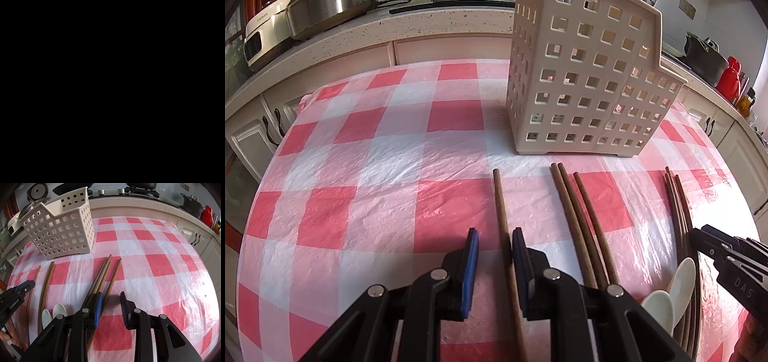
Input: distance from camera to the spot at (91, 235)? Use a full sentence.
Output: In this image, the depth of the spot at (91, 235) is roughly 18.6 cm.
Input: distance from camera to the spot at (150, 322)? Use a full sentence.
Output: In this image, the depth of the spot at (150, 322) is roughly 6.1 cm.
Input: distance from camera to the spot at (86, 325)? Use a full sentence.
Output: In this image, the depth of the spot at (86, 325) is roughly 6.1 cm.
Input: distance from camera to the spot at (81, 276)? Use a full sentence.
Output: In this image, the depth of the spot at (81, 276) is roughly 15.7 cm.
